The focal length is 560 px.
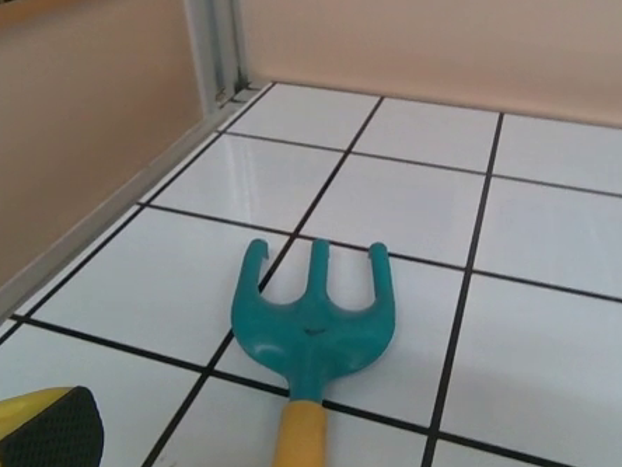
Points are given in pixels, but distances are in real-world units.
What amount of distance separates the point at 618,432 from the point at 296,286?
0.158m

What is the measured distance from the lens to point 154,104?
1.533ft

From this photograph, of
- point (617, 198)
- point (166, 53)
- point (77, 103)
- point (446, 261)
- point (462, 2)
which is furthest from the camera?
point (166, 53)

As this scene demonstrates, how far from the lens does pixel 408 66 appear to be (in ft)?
1.580

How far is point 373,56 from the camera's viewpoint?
48.9 cm

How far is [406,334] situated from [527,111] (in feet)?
0.970

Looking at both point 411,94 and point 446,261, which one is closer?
point 446,261

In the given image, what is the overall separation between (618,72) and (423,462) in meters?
0.362

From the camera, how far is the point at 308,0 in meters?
0.482

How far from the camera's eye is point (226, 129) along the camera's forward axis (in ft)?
1.405

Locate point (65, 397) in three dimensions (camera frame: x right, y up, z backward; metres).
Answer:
(-0.038, -0.025, -0.090)

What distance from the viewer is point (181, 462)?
21.5 centimetres

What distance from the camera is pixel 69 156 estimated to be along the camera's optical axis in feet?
1.275

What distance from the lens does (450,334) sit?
25.6 cm

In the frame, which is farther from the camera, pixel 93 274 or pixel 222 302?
pixel 93 274

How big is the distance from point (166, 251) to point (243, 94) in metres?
0.240

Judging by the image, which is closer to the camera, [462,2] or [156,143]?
[462,2]

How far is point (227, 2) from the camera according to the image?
498mm

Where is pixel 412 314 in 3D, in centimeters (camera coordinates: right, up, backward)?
(4.9, -3.9, -26.7)

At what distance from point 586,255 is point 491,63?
223mm

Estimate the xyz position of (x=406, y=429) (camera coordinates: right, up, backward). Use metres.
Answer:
(0.038, -0.077, -0.218)

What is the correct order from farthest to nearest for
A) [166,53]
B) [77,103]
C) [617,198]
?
[166,53] → [77,103] → [617,198]

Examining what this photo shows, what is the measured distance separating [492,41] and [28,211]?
36.6 centimetres
